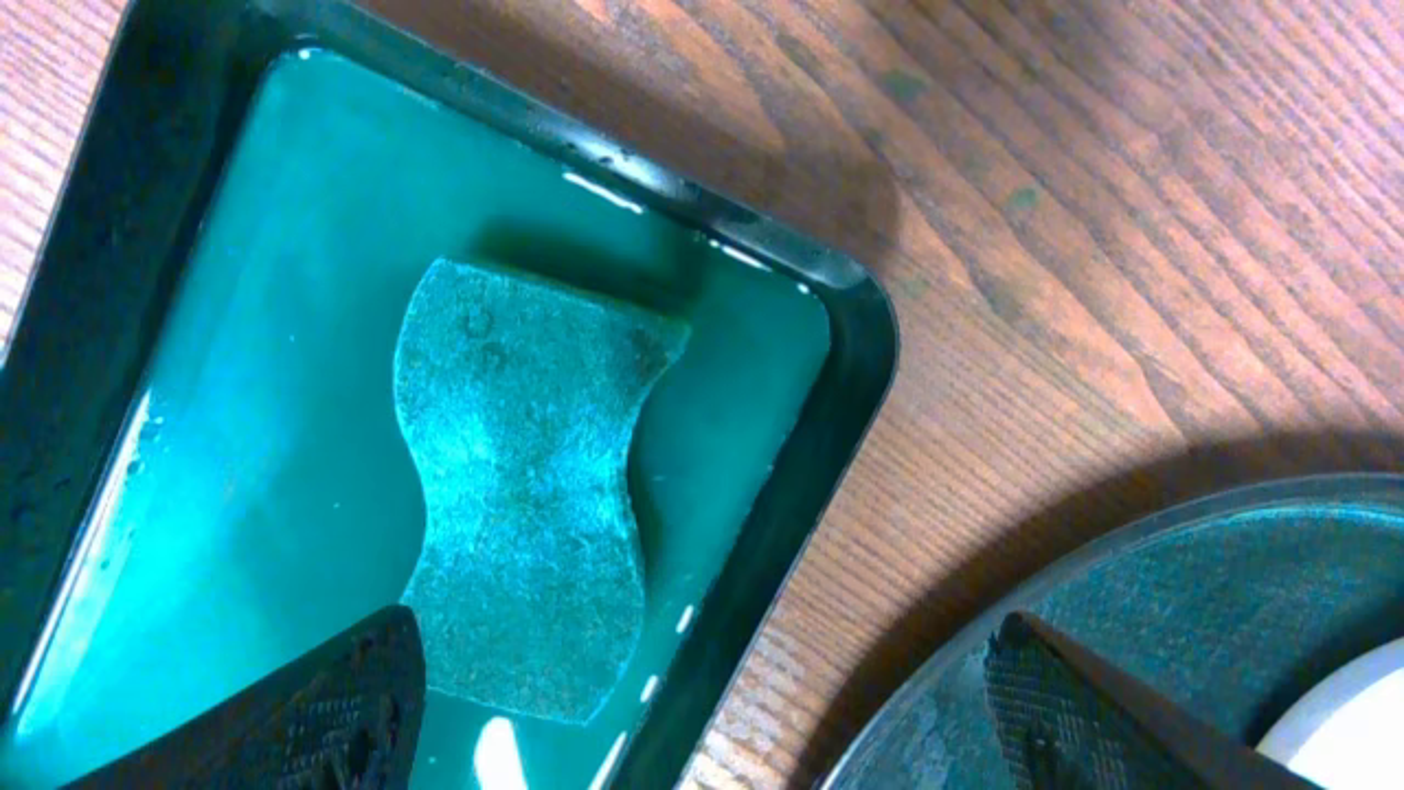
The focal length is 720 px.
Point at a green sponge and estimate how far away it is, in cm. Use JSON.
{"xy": [534, 360], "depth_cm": 17.6}
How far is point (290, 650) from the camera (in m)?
0.213
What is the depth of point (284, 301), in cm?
19.6
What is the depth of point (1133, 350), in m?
0.220
